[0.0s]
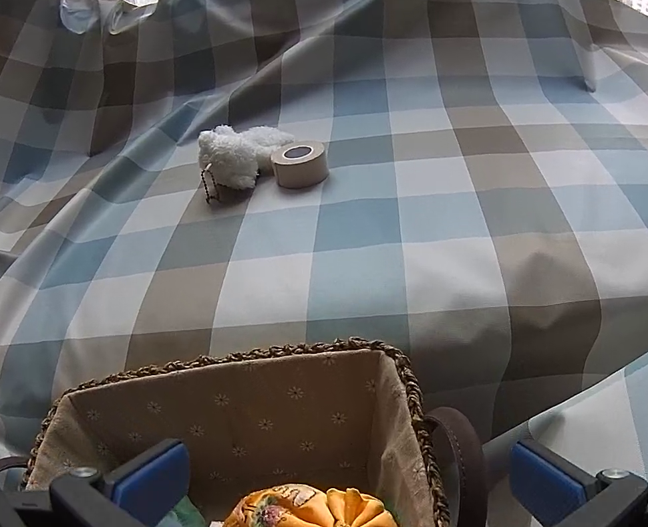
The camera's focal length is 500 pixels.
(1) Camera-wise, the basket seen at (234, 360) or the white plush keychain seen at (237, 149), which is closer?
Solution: the basket
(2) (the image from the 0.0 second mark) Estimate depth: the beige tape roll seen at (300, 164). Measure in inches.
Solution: ~16.4 in
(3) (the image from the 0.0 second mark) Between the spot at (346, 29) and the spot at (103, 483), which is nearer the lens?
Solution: the spot at (103, 483)
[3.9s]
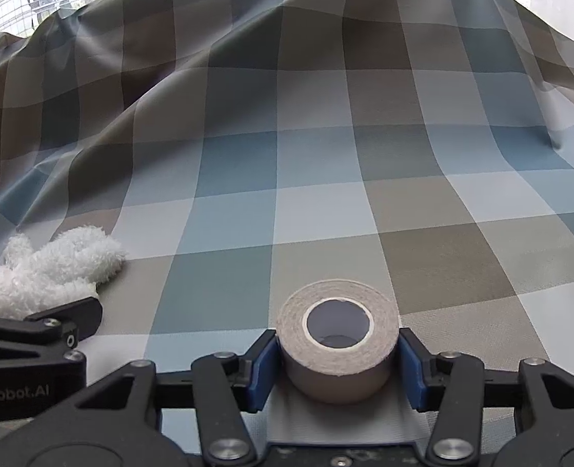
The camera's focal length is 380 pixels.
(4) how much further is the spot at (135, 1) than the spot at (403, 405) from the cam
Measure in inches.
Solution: ~8.4 in
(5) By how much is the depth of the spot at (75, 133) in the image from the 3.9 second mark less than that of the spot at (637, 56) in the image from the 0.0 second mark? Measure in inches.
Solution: 6.0 in
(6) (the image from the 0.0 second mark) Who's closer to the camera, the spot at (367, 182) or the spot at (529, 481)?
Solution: the spot at (529, 481)
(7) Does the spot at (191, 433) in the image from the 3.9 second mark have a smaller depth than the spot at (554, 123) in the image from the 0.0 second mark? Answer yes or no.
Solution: yes
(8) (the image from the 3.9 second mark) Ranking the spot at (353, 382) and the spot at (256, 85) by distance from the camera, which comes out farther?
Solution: the spot at (256, 85)
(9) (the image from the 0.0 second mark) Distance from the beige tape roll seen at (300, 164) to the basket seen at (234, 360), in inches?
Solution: ~7.7 in
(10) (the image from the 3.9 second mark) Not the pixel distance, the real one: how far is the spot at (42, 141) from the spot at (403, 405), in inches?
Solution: ~17.7 in
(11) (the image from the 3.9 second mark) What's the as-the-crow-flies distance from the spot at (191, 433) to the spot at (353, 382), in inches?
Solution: ~2.7 in
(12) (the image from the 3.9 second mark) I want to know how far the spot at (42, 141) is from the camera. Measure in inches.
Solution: ~14.8 in
